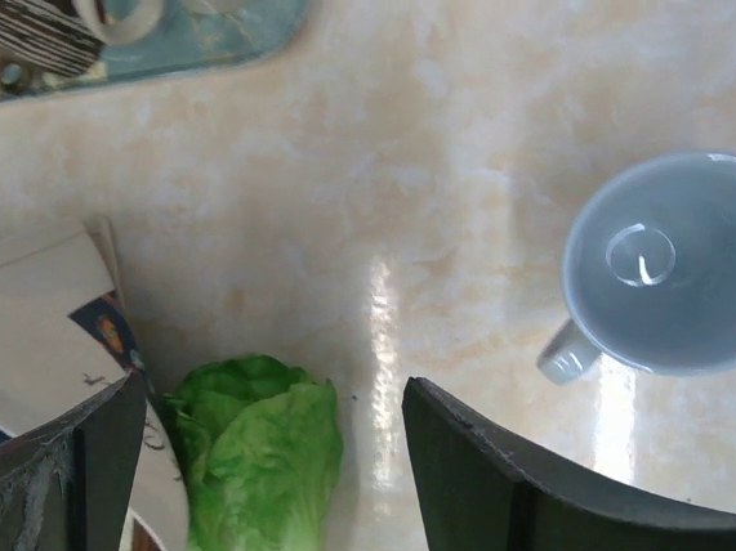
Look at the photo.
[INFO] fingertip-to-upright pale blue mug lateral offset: right 19.8 cm
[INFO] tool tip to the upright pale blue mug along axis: 10.9 cm
